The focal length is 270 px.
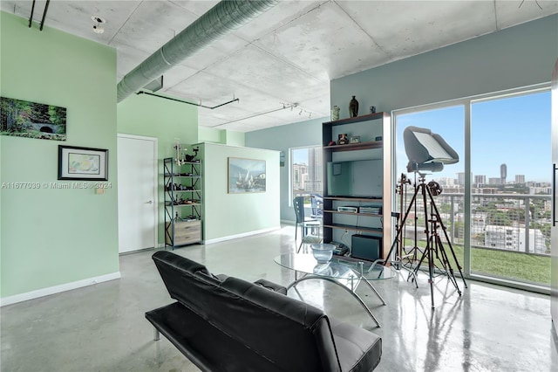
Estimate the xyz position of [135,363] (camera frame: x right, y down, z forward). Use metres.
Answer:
(-1.02, 1.26, 1.94)

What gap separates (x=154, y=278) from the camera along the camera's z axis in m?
3.69

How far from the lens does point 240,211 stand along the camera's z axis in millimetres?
6492

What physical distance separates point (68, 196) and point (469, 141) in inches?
202

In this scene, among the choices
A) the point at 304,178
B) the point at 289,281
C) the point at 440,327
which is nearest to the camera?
the point at 440,327

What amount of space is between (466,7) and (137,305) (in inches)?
182

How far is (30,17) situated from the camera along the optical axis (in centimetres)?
293

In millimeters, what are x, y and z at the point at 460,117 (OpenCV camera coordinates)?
(2472, -931, 3703)

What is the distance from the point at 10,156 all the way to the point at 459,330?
4719 mm

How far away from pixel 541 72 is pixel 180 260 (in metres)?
4.17

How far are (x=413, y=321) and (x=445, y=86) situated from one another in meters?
3.01

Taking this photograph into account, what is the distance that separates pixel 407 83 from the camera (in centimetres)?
400

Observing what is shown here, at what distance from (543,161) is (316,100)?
3.91 metres

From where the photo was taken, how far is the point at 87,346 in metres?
2.16

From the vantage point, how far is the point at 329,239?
4777mm

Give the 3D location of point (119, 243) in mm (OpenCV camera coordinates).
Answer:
(-2896, 1039, 4957)

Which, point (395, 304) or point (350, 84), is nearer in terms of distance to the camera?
point (395, 304)

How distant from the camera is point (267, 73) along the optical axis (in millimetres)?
4516

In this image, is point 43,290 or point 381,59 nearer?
point 43,290

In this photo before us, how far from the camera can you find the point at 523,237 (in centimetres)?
339

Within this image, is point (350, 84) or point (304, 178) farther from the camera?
point (304, 178)

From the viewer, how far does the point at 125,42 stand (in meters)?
3.50

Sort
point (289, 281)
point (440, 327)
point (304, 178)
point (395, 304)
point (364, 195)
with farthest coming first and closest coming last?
point (304, 178) > point (364, 195) > point (289, 281) > point (395, 304) > point (440, 327)
